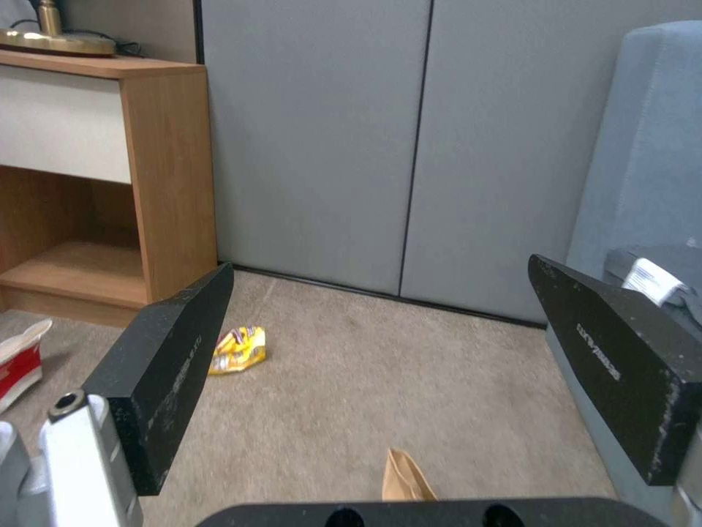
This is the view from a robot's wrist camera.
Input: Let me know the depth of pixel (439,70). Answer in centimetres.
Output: 81.6 centimetres.
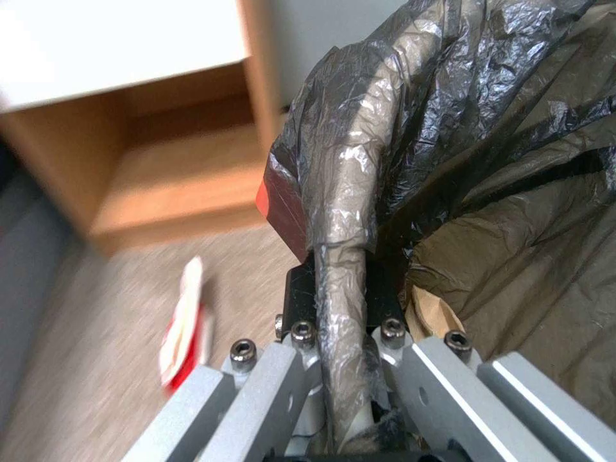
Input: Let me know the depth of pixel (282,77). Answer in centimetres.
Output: 66.6 centimetres.
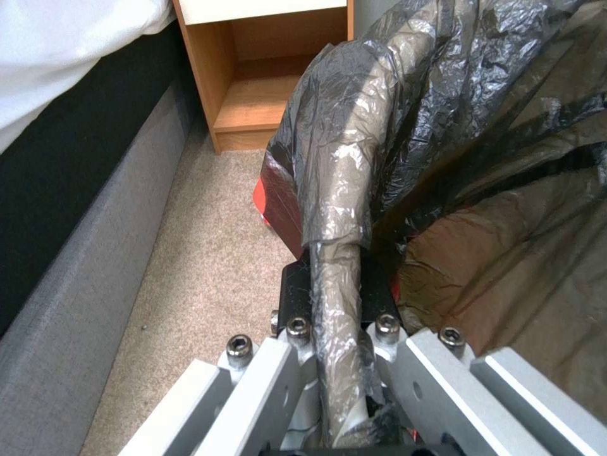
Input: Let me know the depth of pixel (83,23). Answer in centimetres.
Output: 42.6 centimetres.
